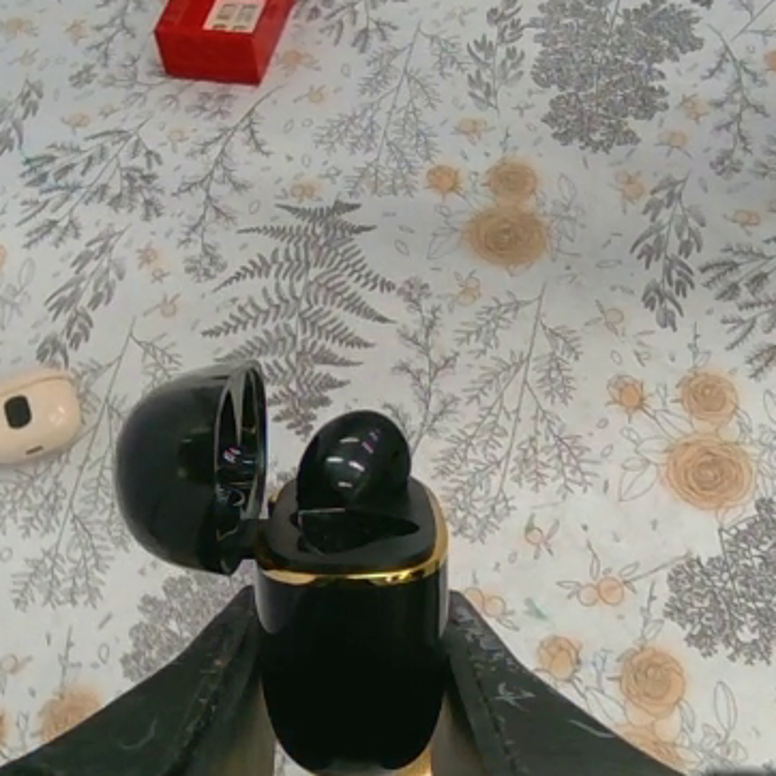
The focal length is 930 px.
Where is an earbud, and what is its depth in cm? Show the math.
Pixel: (359, 453)
Edges: (303, 460), (410, 460)
Size in pixels = 410 - 303 = 107 px
Actual size ≈ 1.3 cm
Depth = focal length × actual size / size in pixels = 930 × 1.3 / 107 = 11.3 cm
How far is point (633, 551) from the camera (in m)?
0.415
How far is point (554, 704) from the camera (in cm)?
9.5
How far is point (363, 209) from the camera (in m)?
0.523
